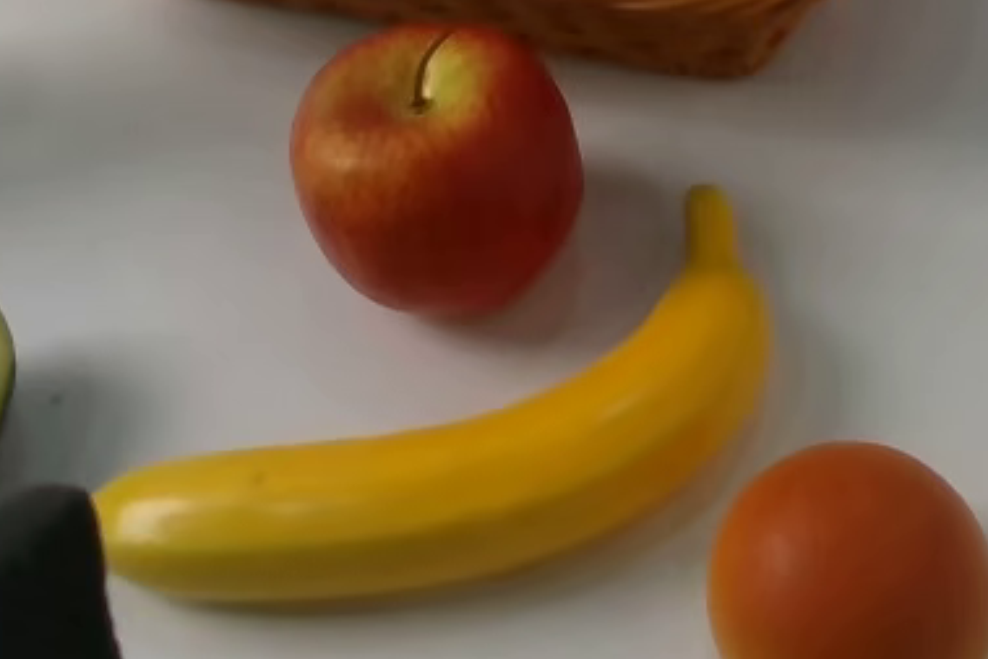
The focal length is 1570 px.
Is the gripper's fingertip position past the banana at (441, 506) after moving 27 centimetres forward? Answer yes or no. -> yes
Say right or left: where are the gripper jaws relative to the banana at (441, 506) in the photo? -> right
